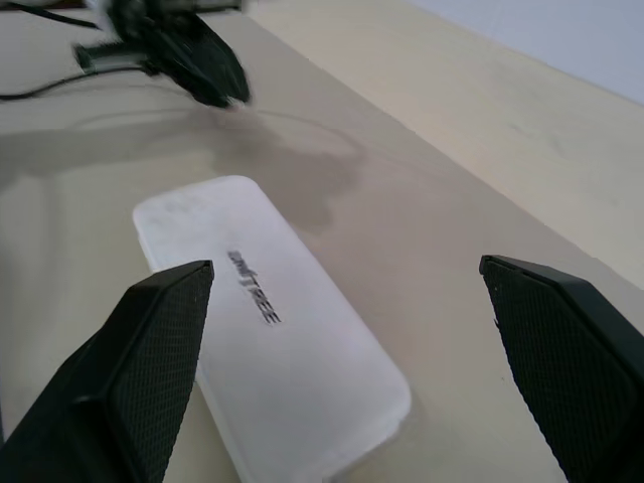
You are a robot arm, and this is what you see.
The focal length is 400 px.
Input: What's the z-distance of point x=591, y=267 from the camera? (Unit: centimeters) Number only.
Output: 30.6
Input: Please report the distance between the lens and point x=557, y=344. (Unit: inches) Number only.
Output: 2.8
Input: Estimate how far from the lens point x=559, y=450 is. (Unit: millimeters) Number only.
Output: 71
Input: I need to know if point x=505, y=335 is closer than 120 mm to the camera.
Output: yes
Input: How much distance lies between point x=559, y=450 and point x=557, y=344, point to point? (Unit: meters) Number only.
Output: 0.019
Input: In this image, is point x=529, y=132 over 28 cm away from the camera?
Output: yes
